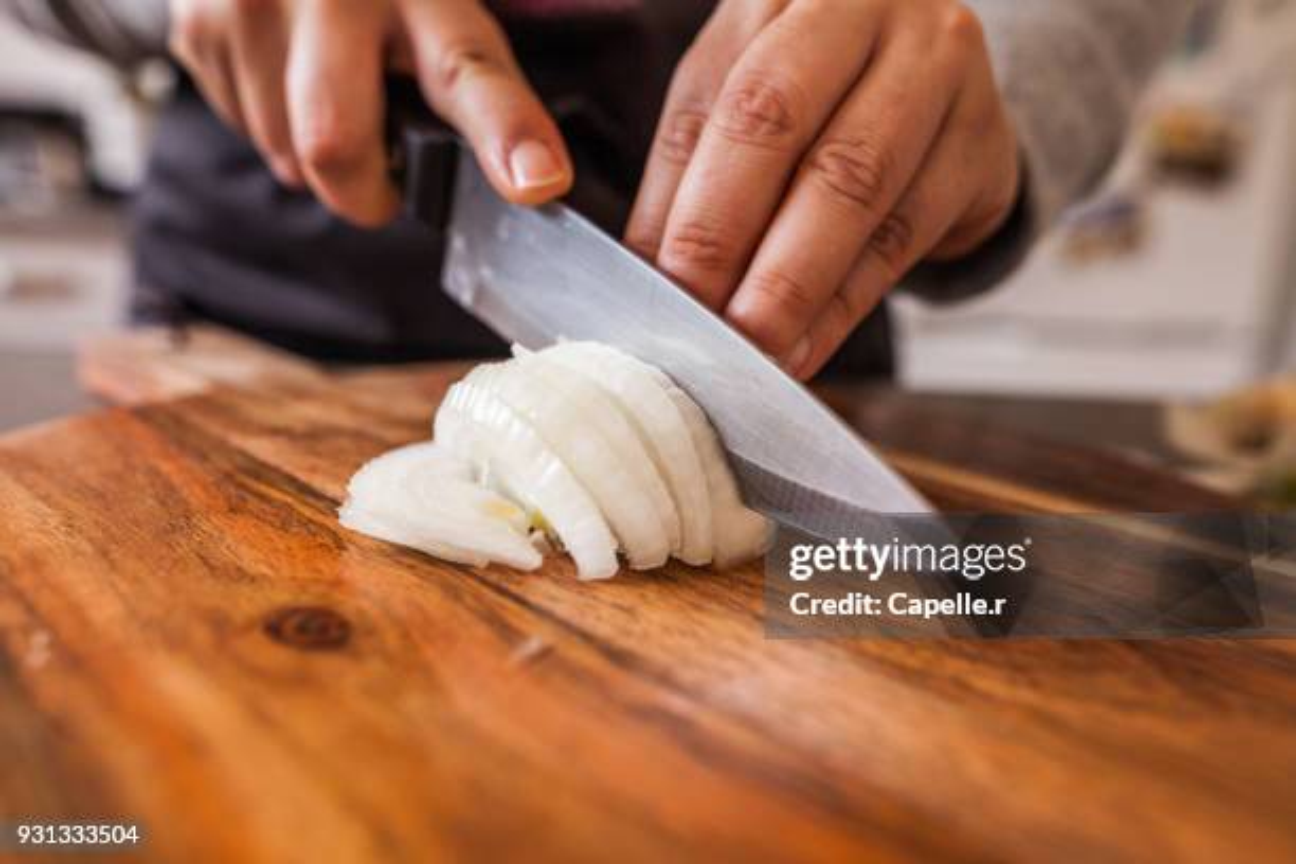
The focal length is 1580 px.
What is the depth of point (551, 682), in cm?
31.2
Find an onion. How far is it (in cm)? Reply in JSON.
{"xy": [564, 471], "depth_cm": 35.5}
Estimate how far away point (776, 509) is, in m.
0.373
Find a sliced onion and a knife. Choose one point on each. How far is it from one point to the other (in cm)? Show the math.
Sliced onion: at (653, 435), depth ~ 36.3 cm
Knife: at (653, 327), depth ~ 38.5 cm
Gap across the image ~ 2.6 cm
Depth gap = 38.5 - 36.3 = 2.2 cm
Total distance = sqrt(gap across the image**2 + depth gap**2) = sqrt(2.6**2 + 2.2**2) = 3.4 cm
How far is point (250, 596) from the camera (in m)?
0.333
